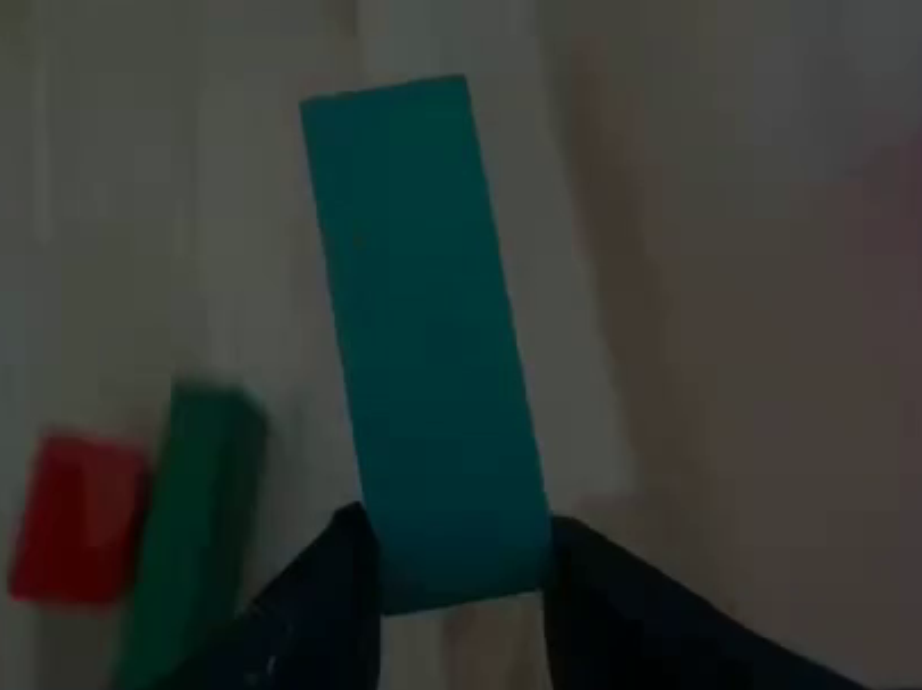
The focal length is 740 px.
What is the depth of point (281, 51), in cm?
19.6
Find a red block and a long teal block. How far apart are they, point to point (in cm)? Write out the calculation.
Red block: at (78, 522), depth ≈ 13.9 cm
Long teal block: at (424, 342), depth ≈ 10.0 cm
Gap across the image ≈ 7.1 cm
Depth gap = 13.9 − 10.0 = 3.9 cm
Total distance = √(gap across the image² + depth gap²) = √(7.1² + 3.9²) = 8.1 cm
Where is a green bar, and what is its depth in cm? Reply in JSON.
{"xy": [190, 534], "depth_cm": 14.3}
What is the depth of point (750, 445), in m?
0.160
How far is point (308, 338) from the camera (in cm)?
17.6
